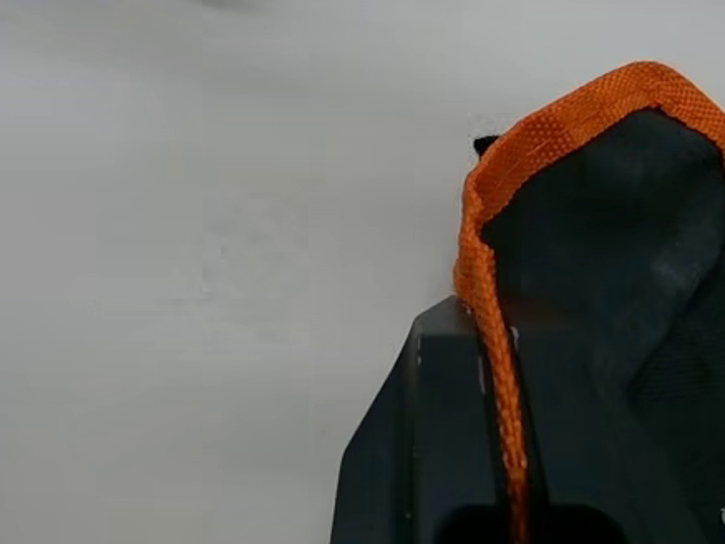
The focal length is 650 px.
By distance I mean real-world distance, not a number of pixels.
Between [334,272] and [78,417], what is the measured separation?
5.2cm

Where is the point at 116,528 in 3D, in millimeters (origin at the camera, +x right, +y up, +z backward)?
(-36, -38, -102)

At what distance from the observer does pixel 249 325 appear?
4.92 inches

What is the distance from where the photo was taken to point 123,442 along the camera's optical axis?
0.109 metres

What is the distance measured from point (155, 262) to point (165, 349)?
1.9 cm

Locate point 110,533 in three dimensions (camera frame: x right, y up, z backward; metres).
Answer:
(-0.037, -0.039, -0.101)

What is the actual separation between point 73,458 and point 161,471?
1.4 cm

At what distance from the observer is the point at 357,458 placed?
0.213ft

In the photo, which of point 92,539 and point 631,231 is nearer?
point 92,539

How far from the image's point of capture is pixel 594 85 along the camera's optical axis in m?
0.119

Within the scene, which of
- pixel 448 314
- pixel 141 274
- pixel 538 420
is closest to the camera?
pixel 538 420

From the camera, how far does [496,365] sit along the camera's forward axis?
2.69 inches

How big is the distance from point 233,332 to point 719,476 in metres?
0.091

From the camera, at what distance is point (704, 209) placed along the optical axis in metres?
0.133

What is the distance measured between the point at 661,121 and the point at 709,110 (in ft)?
0.054

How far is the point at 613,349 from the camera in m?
0.116

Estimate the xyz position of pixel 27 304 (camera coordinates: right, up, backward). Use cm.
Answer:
(-5.9, -0.6, -12.2)

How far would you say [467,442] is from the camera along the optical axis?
0.200ft

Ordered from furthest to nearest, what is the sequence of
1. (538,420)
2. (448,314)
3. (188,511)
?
1. (188,511)
2. (448,314)
3. (538,420)

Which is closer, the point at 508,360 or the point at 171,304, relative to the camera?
the point at 508,360

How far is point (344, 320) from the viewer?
12.7 cm

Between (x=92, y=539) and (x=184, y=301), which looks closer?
(x=92, y=539)

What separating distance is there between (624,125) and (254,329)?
3.18 inches
